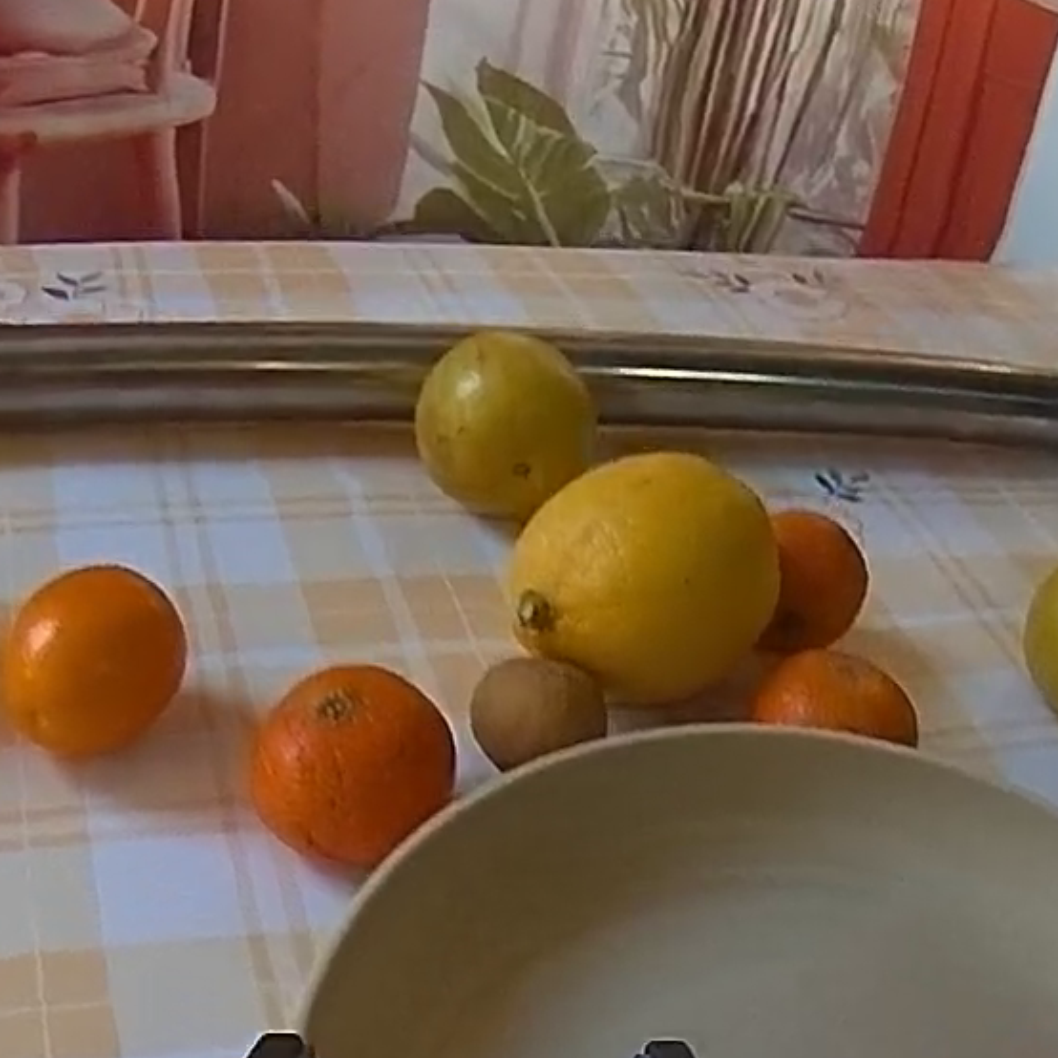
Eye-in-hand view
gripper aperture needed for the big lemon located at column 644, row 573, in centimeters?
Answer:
5.5 cm
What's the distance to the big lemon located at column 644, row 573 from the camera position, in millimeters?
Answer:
293 mm
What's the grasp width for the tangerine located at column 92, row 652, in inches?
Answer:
1.4 in
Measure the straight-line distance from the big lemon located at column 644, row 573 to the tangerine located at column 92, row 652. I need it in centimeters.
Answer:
11.2 cm
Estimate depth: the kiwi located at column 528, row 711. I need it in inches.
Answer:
11.5 in
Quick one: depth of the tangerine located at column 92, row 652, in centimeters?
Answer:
27.2 cm
